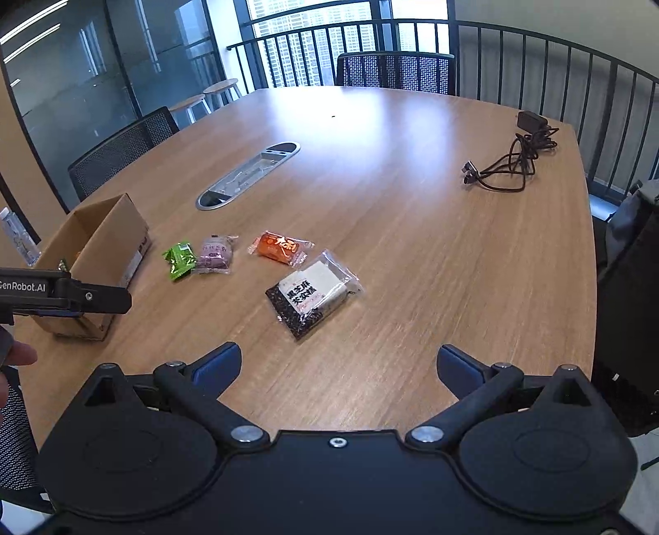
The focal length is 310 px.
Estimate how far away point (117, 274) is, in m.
0.350
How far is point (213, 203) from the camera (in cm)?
50.3
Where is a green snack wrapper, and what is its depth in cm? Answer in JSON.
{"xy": [181, 259], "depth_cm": 37.8}
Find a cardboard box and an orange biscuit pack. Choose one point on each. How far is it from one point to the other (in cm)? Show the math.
Cardboard box: at (108, 231), depth ≈ 33.9 cm
Orange biscuit pack: at (291, 251), depth ≈ 36.0 cm
Gap in the image plane ≈ 26.6 cm
Depth gap = 36.0 - 33.9 = 2.1 cm
Distance = √(gap in the image plane² + depth gap²) = √(26.6² + 2.1²) = 26.7 cm
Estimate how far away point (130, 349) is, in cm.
30.8
